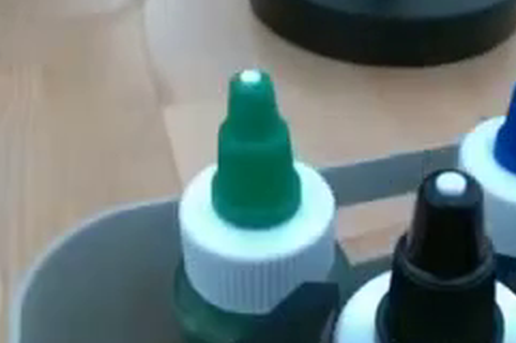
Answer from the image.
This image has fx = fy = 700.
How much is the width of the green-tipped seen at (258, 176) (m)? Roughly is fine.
Maybe 0.01 metres.
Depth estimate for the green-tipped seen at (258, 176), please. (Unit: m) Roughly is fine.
Approximately 0.10 metres.
